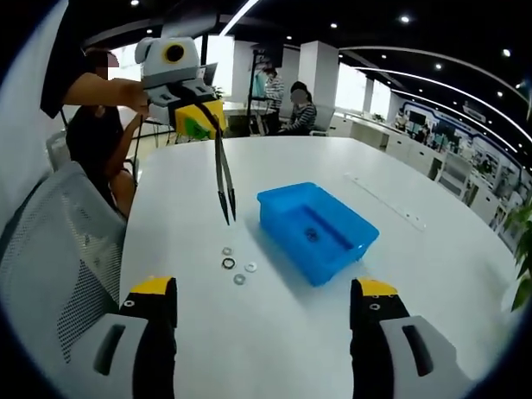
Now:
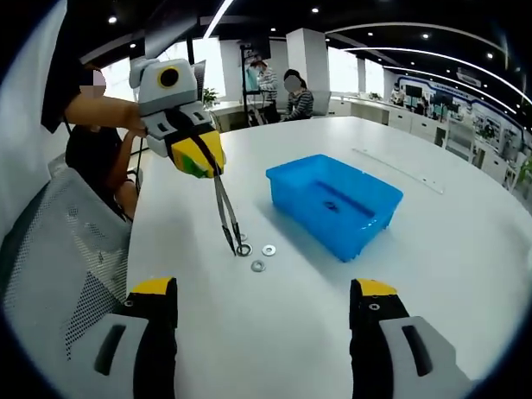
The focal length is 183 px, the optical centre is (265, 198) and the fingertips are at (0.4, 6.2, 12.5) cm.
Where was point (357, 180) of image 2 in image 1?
[340, 213]
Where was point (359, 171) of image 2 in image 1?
[344, 205]
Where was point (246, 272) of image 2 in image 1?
[229, 284]
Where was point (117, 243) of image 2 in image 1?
[110, 236]
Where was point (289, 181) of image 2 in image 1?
[277, 206]
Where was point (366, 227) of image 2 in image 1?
[341, 258]
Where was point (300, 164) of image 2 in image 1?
[290, 190]
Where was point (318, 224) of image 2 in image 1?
[297, 250]
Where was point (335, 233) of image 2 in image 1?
[311, 260]
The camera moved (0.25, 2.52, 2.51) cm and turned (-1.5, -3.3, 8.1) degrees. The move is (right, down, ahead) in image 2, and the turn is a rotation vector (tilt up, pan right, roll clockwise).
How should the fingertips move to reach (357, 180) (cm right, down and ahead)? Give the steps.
Same point in image 1: (340, 213)
Lens distortion: too large to triangulate
Estimated depth ≈ 25.5 cm
Right of the camera ≈ 14.1 cm
Down from the camera ≈ -2.9 cm
From the fingertips = (right, down, depth) − fingertips = (14.1, -2.9, 25.5) − (0.4, 6.2, 12.5) = (13.7, -9.1, 13.0) cm
Between the fingers? no
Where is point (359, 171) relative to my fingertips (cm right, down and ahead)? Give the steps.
Same point in image 1: (344, 205)
Lens distortion: too large to triangulate
Estimated depth ≈ 24.8 cm
Right of the camera ≈ 14.3 cm
Down from the camera ≈ -4.1 cm
From the fingertips = (right, down, depth) − fingertips = (14.3, -4.1, 24.8) − (0.4, 6.2, 12.5) = (13.9, -10.3, 12.3) cm
Between the fingers? no
